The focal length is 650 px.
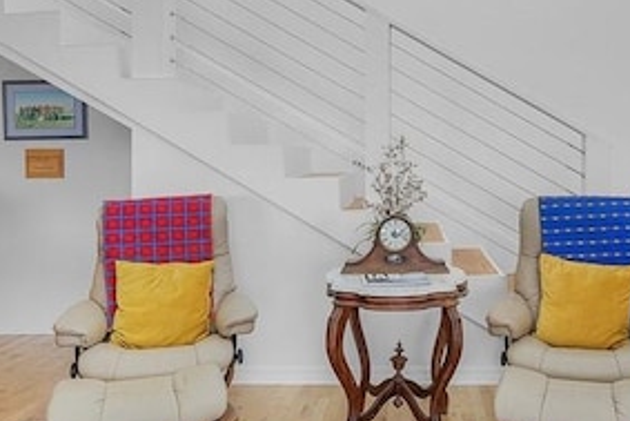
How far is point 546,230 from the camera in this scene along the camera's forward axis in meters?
2.98

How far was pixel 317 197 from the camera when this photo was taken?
3.39 m

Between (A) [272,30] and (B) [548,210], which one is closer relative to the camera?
(B) [548,210]

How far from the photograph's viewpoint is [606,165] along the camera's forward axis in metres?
3.33

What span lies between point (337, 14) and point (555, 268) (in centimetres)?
239

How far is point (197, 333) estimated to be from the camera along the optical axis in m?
2.90

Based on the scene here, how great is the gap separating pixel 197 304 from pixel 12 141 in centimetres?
245

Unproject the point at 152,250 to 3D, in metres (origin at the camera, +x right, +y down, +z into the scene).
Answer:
(-0.74, 0.18, 3.13)

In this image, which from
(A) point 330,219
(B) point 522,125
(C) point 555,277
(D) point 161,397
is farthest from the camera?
(B) point 522,125

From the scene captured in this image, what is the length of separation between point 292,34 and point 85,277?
2.15 m

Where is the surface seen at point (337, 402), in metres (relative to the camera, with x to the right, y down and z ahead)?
(0.12, 0.94, 3.29)

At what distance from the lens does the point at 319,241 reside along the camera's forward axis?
136 inches

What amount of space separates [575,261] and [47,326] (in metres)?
3.49

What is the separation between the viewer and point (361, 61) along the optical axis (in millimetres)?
4345

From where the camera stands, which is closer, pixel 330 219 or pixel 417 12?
pixel 330 219

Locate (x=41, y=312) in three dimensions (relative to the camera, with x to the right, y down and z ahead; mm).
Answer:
(-1818, 675, 4636)

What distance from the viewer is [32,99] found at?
456 cm

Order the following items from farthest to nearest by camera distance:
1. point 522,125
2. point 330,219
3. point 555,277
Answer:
point 522,125
point 330,219
point 555,277

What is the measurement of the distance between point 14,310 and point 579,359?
372 cm

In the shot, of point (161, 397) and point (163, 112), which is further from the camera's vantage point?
point (163, 112)

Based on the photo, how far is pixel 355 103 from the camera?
435 centimetres

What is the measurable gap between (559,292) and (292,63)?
96.3 inches

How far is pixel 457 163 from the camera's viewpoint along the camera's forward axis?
4.32 m
